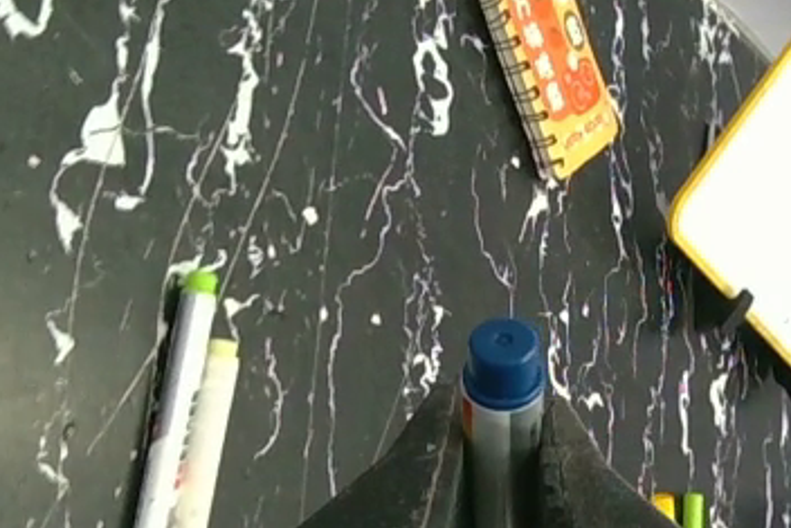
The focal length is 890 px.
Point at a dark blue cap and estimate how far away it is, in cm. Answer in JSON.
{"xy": [502, 378], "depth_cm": 11.2}
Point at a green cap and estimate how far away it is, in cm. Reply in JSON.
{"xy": [693, 506], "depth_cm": 53.3}
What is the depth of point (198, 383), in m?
0.268
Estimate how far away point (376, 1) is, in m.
0.360
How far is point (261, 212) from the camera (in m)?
0.304
